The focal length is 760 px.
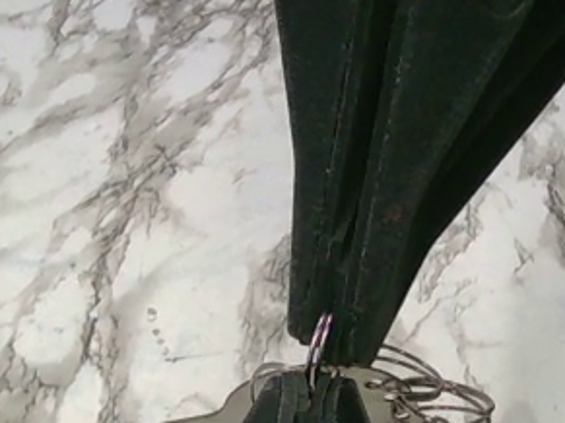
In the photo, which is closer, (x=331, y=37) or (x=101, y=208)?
(x=331, y=37)

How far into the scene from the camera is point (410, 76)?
0.113 meters

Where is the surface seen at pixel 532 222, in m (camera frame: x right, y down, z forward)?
(0.155, 0.006, 0.463)

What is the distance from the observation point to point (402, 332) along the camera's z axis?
42.4 centimetres

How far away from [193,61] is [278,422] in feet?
1.779

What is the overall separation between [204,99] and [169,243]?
0.462 feet

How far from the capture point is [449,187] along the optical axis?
0.147 metres

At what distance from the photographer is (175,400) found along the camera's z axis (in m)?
0.419

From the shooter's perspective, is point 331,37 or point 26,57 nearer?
point 331,37

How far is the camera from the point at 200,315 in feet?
1.499

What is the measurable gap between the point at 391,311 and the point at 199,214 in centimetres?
37.9

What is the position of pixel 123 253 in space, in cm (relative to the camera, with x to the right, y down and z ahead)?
(-10.2, 2.8, 50.1)

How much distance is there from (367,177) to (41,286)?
406 millimetres

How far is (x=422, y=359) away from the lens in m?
0.409

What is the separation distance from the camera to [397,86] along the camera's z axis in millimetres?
115

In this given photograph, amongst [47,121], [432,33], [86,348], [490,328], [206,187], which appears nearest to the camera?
[432,33]

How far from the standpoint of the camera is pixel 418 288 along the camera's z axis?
443 millimetres

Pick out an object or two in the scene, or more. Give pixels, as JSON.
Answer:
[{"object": "keyring", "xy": [418, 402]}]
